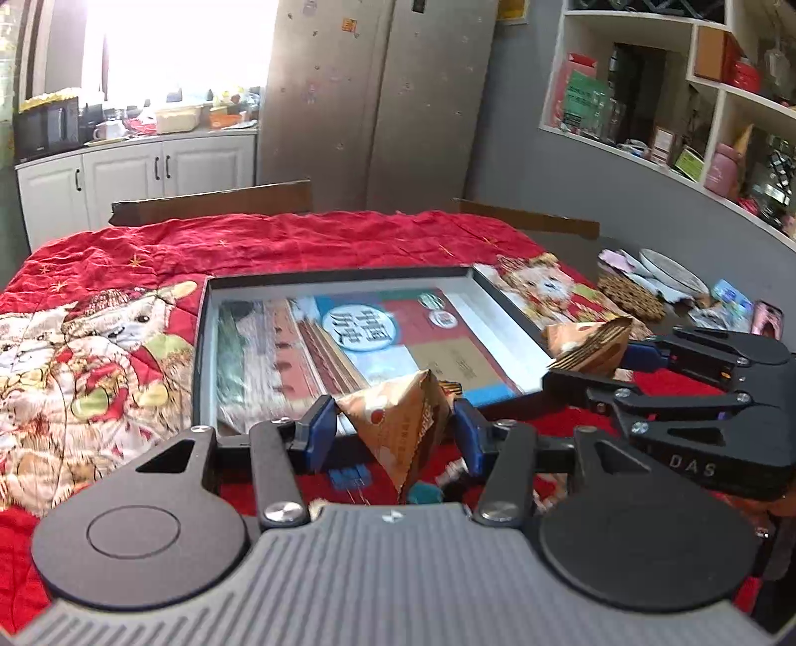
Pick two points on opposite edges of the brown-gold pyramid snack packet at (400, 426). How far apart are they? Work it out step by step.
True size ≈ 3.8 cm
Edge pixels: (368, 448), (451, 393)
Size in pixels = √((451 - 368)² + (448 - 393)²) = 100 px
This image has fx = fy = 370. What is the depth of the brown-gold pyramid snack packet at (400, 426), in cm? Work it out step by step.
Distance = focal length × true size / size in pixels = 370 × 3.8 / 100 = 14.1 cm
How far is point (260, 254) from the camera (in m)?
0.48
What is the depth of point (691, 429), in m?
0.11
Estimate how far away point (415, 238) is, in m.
0.62
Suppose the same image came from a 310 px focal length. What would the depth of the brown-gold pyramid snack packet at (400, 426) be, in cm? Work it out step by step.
Distance = focal length × true size / size in pixels = 310 × 3.8 / 100 = 11.8 cm
